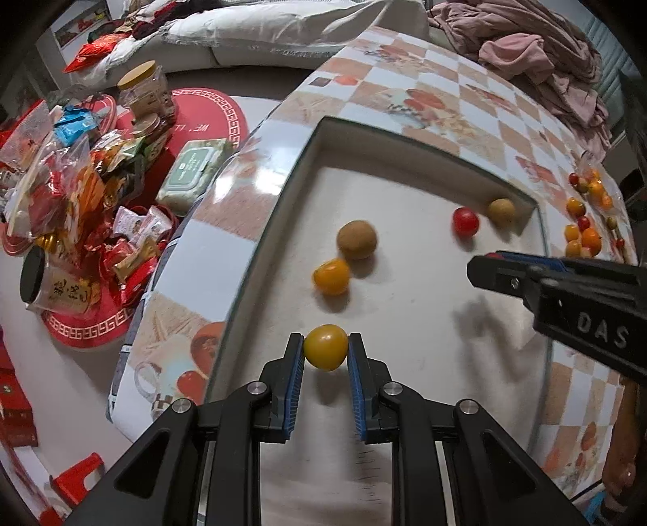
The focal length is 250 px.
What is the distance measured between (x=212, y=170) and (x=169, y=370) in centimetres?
32.6

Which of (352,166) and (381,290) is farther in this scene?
(352,166)

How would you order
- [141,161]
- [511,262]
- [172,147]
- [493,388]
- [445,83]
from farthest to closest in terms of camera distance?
[172,147]
[141,161]
[445,83]
[493,388]
[511,262]

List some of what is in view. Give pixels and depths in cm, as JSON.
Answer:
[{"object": "yellow tomato", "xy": [326, 347], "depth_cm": 10.7}, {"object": "shallow white tray", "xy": [404, 186], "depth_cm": 18.7}, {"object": "brown fruit", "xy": [357, 239], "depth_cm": 14.5}, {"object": "red tomato", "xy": [465, 221], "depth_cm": 16.1}]

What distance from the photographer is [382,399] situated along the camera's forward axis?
0.234 feet

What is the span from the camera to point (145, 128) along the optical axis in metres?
0.37

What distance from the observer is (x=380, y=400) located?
2.83 inches

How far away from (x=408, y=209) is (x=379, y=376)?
0.446ft

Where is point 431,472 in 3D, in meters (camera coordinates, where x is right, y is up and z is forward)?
(0.024, -0.045, 0.040)

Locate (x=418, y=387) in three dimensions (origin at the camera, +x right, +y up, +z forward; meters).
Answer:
(0.058, -0.069, 0.137)

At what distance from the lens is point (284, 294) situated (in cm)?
15.4

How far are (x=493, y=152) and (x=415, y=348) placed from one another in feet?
0.82

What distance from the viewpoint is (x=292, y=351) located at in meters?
0.10

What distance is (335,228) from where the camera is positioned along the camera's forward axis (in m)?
0.17

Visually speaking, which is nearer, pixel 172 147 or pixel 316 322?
pixel 316 322

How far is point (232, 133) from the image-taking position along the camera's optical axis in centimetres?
44.7

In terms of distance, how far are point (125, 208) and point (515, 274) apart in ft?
1.68

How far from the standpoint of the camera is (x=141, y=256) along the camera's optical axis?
0.31m
